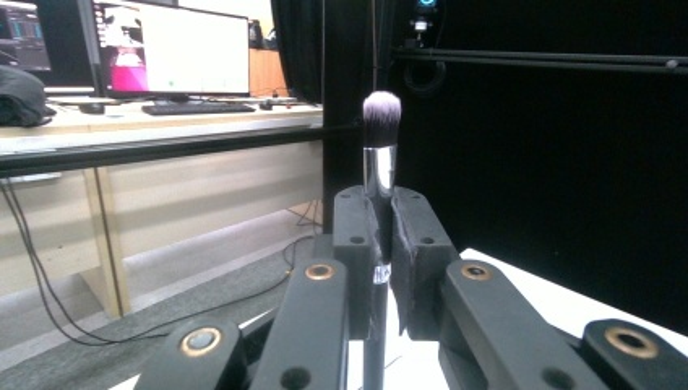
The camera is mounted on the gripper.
Query: Compute the depth of the point at 335,60 in camera coordinates. (in meters) Return JSON.
Result: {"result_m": 1.29}
Query: I need to know which is nearer the camera, the point at 630,337 or the point at 297,182. Return JSON.
Result: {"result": "point at 630,337"}
Query: How far from the point at 390,67 is the point at 297,182 in meters? Return JSON.
Result: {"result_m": 0.78}
Query: What's the 3D distance the point at 247,132 to the point at 349,111 in meters? Return JSON.
Result: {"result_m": 0.44}
Query: What is the depth separation between the point at 41,254 and the point at 390,67, the farther of the two in meters? Return JSON.
Result: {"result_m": 0.32}
Query: What depth would a depth sensor at the camera report for the point at 247,132 in meters? Return JSON.
Result: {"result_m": 1.15}
Query: I need to know if the point at 349,111 is closer than 0.9 meters to the camera. Return JSON.
Result: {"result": false}
